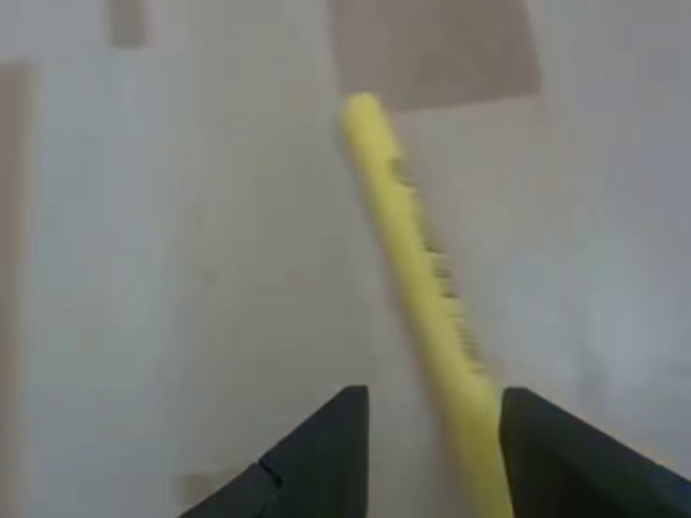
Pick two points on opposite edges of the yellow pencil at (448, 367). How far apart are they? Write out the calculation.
Real span: about 1.1 cm
Edge pixels: (429, 374), (479, 357)
Apparent span = sqrt((479 - 429)^2 + (374 - 357)^2) = 53 px
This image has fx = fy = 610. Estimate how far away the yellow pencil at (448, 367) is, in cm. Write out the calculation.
Depth = focal length * real span / apparent span = 610 * 1.1 / 53 = 12.7 cm
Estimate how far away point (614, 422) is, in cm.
12.8
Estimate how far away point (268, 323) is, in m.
0.13
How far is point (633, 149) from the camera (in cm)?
13.9
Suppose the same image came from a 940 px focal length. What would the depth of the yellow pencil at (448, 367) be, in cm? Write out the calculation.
Depth = focal length * real span / apparent span = 940 * 1.1 / 53 = 19.5 cm
